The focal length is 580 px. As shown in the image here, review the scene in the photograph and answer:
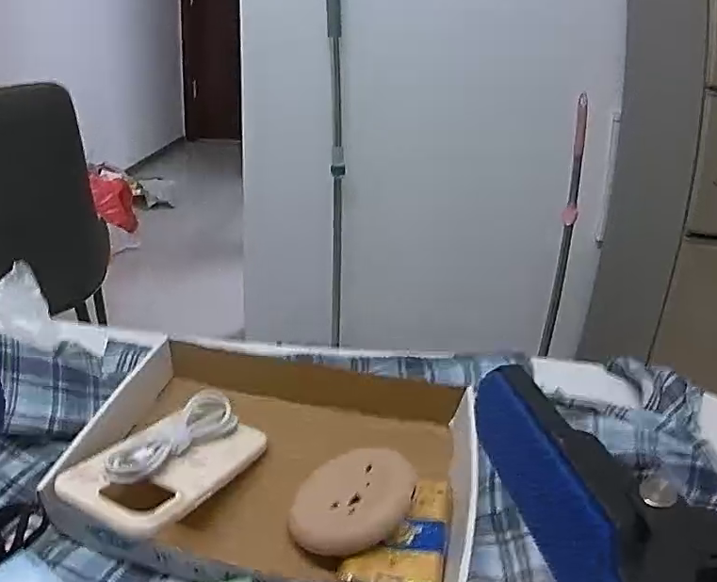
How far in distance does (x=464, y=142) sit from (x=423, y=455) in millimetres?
1081

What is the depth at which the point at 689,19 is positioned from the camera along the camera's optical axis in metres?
0.839

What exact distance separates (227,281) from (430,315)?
39.54 inches

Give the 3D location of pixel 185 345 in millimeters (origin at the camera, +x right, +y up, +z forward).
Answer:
(-134, -44, 439)

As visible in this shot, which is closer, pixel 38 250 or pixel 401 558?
pixel 401 558

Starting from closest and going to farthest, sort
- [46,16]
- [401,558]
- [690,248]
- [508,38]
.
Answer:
[401,558]
[690,248]
[508,38]
[46,16]

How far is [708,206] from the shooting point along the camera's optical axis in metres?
0.883

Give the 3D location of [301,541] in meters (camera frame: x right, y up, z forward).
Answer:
(-0.027, -0.148, 0.318)

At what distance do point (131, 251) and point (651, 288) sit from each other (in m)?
2.111

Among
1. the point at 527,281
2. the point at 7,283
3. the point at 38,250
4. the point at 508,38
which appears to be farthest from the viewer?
the point at 527,281

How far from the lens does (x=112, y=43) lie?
9.406 feet

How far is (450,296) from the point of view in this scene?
1.537m

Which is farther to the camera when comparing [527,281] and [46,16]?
[46,16]

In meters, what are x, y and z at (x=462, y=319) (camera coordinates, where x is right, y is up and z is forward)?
(0.283, -0.082, 1.565)

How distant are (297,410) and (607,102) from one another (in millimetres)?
1194

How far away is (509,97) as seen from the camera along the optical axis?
1.301m

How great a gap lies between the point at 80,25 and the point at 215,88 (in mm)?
1472

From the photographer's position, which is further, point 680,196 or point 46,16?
point 46,16

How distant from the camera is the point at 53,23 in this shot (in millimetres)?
2272

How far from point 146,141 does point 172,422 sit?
11.512ft

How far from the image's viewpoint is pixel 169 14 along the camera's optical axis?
3.538m

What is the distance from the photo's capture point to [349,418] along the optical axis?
438 mm

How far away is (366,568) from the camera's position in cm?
30.0
